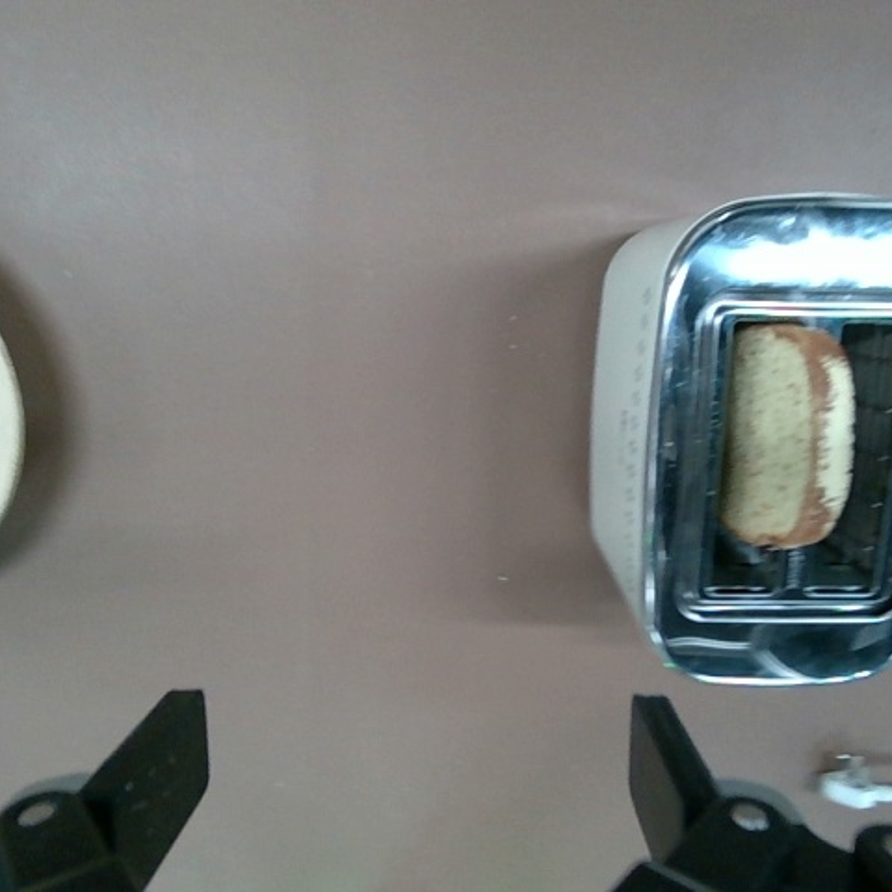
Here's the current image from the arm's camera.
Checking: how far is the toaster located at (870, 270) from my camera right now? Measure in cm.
about 33.1 cm

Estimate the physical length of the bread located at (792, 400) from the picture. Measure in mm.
about 103 mm

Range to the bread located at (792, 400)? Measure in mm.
about 318 mm

